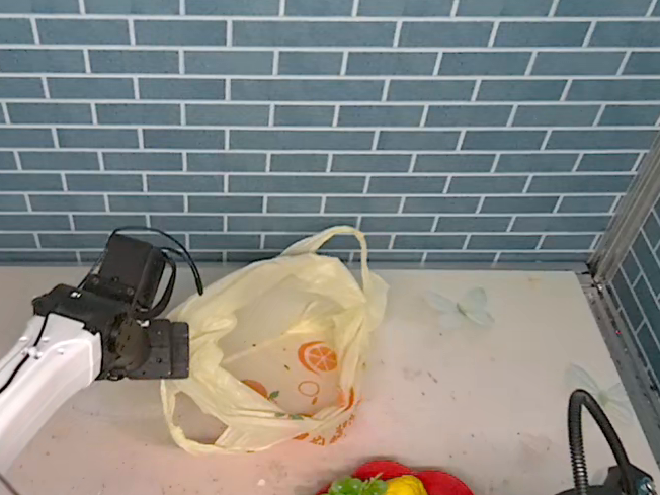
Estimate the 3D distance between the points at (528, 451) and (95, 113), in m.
0.764
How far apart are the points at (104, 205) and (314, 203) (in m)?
0.331
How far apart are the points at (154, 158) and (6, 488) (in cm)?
72.1
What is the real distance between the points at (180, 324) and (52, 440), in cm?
28.9
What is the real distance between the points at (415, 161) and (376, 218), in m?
0.117
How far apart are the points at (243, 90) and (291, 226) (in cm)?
26.2
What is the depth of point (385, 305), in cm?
106.9
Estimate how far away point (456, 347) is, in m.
1.170
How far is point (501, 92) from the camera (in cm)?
102.7
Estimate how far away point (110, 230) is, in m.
1.223
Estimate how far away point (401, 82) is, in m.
1.010
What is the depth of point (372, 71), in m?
0.995
